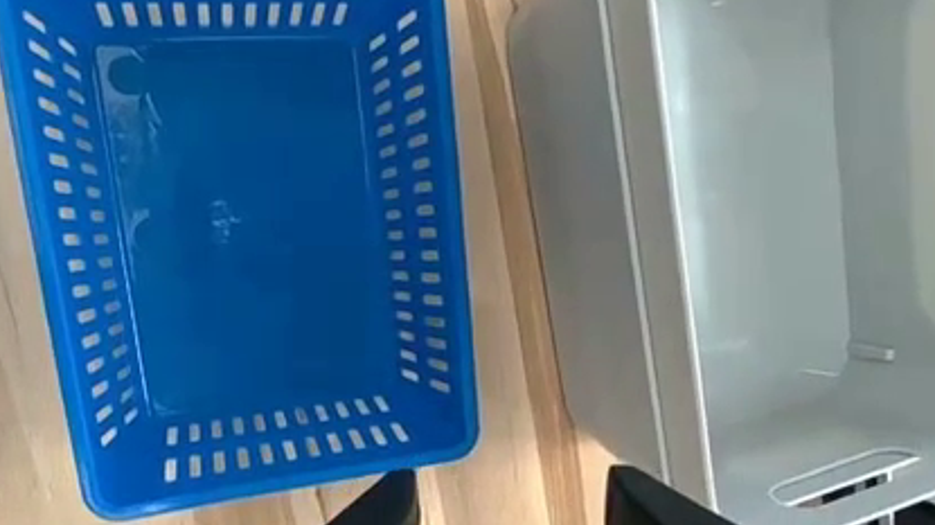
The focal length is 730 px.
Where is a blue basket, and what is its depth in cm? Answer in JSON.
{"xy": [228, 91], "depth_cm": 24.3}
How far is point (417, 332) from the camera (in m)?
0.25
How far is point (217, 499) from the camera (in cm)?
20.3
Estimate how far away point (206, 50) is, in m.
0.24
